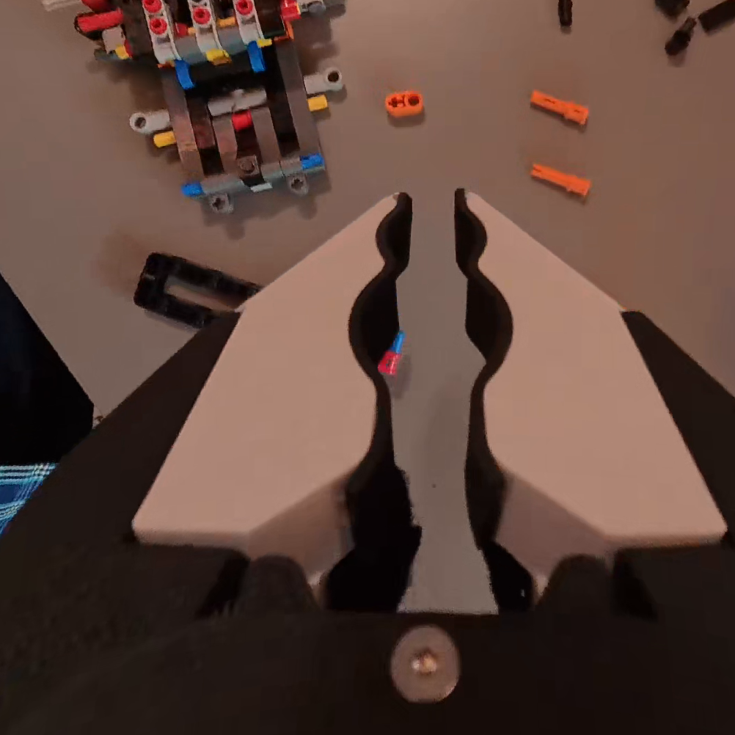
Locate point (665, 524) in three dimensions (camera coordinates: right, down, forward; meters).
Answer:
(0.033, 0.016, 0.066)

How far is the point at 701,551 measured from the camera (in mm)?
63

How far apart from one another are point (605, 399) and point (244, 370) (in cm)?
5.0

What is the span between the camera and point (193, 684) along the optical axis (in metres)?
0.06

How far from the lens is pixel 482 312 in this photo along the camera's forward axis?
105 millimetres

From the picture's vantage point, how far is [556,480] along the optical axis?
7.1 centimetres

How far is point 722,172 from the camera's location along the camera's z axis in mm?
222

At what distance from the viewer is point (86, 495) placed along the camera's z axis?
0.245 feet

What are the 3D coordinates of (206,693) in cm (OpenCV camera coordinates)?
(-1.2, 2.5, 5.5)

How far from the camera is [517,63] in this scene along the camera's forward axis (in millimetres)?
224

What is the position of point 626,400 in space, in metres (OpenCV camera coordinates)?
(0.035, 0.004, 0.078)

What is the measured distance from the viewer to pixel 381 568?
0.27m

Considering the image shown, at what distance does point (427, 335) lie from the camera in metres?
0.25
